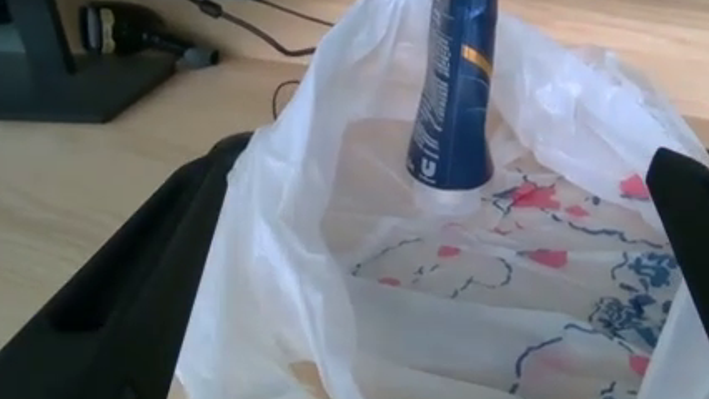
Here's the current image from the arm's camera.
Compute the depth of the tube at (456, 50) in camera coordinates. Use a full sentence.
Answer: The tube at (456, 50) sits 0.288 metres from the camera.
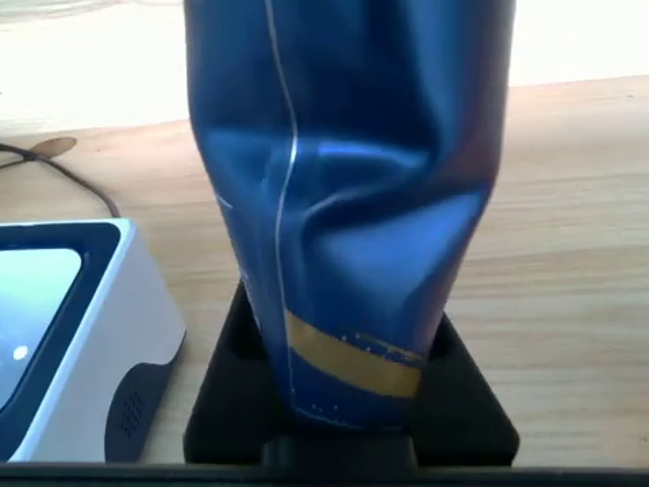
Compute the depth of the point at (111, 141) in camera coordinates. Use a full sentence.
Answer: The point at (111, 141) sits 0.387 metres from the camera.
